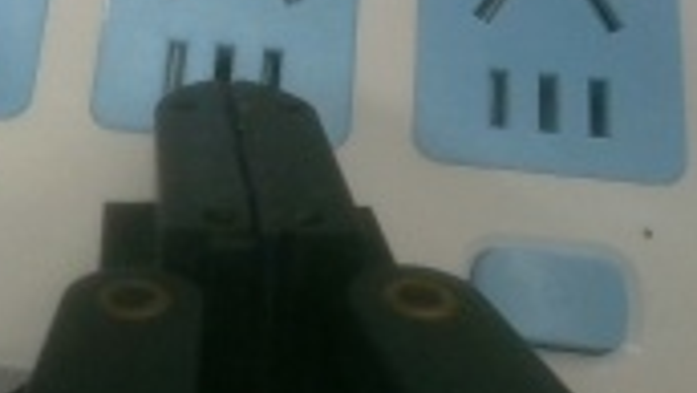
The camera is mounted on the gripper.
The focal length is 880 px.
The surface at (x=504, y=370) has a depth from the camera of 0.067m.
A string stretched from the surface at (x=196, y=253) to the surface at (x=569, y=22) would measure 0.071m.
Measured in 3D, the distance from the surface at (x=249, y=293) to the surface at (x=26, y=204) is 0.046m.
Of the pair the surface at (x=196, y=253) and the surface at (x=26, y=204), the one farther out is the surface at (x=26, y=204).
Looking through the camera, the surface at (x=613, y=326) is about 0.118m away.
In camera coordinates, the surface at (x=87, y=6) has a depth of 0.115m.
